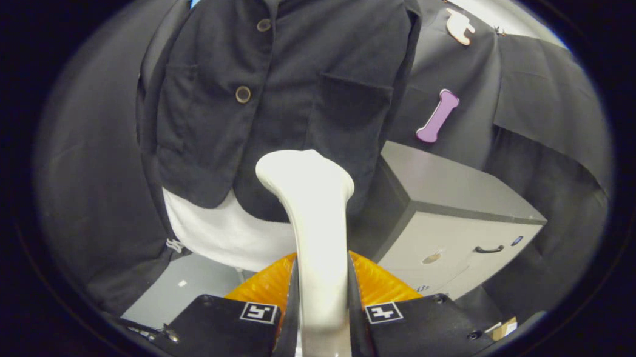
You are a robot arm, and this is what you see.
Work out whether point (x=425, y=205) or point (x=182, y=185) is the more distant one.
point (x=182, y=185)
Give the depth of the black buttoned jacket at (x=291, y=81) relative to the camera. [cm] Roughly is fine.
22
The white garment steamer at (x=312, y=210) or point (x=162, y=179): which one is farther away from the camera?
point (x=162, y=179)
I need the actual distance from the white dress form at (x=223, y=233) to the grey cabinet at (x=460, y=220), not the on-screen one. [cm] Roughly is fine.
40
